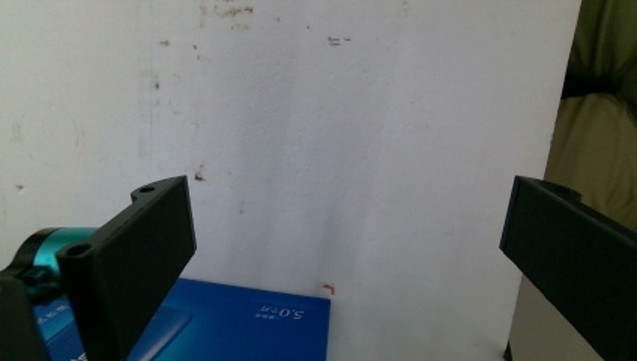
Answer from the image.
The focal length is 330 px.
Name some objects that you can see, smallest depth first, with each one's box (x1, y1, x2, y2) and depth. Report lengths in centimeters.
- blue box: [35, 278, 331, 361]; 22.1 cm
- olive green fabric: [545, 95, 637, 229]; 35.9 cm

